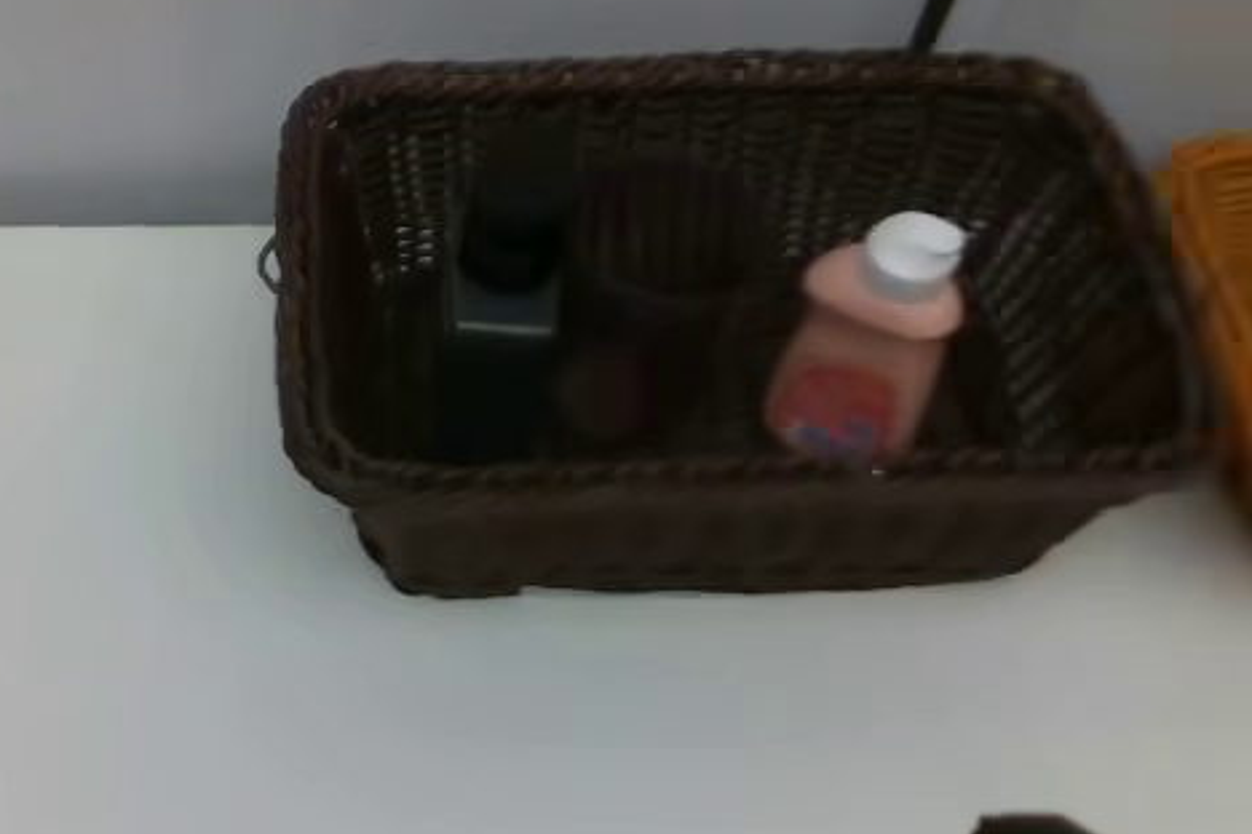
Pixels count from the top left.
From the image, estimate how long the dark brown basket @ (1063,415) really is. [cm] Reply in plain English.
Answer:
It measures roughly 28.7 centimeters.
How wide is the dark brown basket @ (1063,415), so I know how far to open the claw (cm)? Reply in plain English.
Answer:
19.4 centimeters or so.
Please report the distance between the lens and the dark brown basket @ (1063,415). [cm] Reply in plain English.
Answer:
That's 57.1 centimeters.
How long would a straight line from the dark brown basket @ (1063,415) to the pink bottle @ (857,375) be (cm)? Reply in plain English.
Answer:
Roughly 8.5 centimeters in a straight line.
